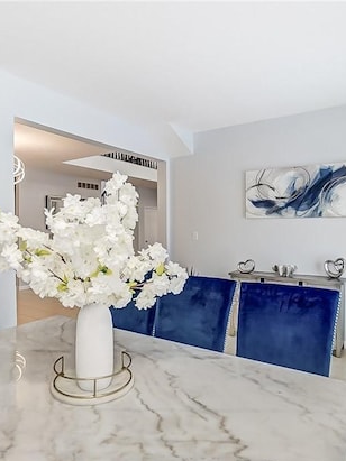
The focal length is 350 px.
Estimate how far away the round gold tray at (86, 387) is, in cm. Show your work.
Edges: (50, 384), (134, 377)
True span ≈ 26.5 cm
Span in pixels = √((134 − 50)² + (384 − 377)²) = 84 px
Depth = focal length × true span ÷ span in pixels = 350 × 26.5 ÷ 84 = 110.4 cm
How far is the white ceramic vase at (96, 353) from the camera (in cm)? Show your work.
Edges: (94, 304), (94, 391)
True span ≈ 28.1 cm
Span in pixels = 391 − 304 = 87 px
Depth = focal length × true span ÷ span in pixels = 350 × 28.1 ÷ 87 = 113.0 cm
